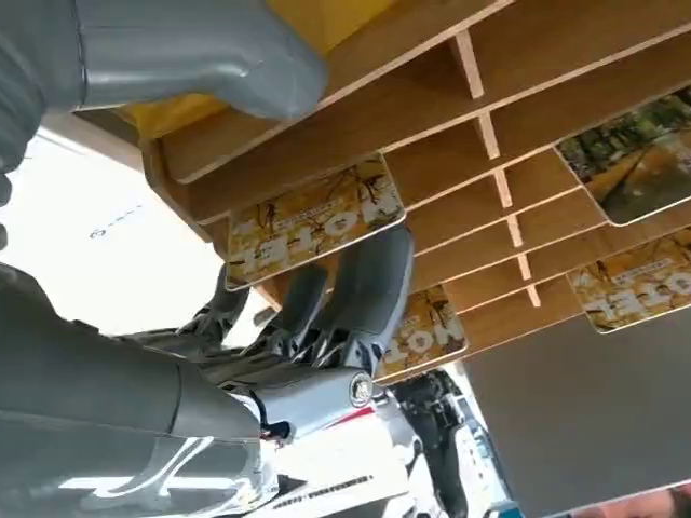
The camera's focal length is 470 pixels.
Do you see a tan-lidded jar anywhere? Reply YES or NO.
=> NO.
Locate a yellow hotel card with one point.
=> (314, 218)
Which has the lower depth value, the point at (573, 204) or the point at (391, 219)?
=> The point at (391, 219).
